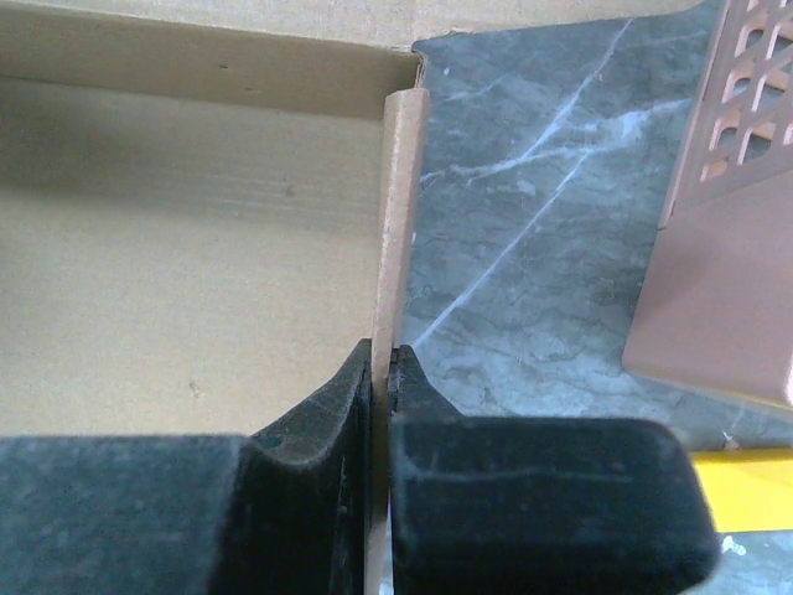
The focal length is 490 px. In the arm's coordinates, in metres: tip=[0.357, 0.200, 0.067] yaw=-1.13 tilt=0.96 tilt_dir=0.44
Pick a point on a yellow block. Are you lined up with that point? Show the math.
Yellow block: at (747, 484)
Spot straight below the gripper: (397, 344)
Error right in the picture ~ 0.141 m
Error up in the picture ~ -0.055 m
Picture right, in the arm's axes = (cos(yaw), sin(yaw)) = (cos(-1.13), sin(-1.13)) = (0.427, -0.904)
Picture up, in the arm's axes = (-sin(yaw), cos(yaw)) = (0.904, 0.427)
Move = error right * picture right + error up * picture up = 0.141 * (0.427, -0.904) + (-0.055) * (0.904, 0.427) = (0.010, -0.151) m
Goal = tip + move = (0.357, 0.200) + (0.010, -0.151) = (0.367, 0.049) m
Length of the move = sqrt(0.010**2 + (-0.151)**2) = 0.151 m
Lined up (within 0.02 m)? 0.151 >= 0.02, so no
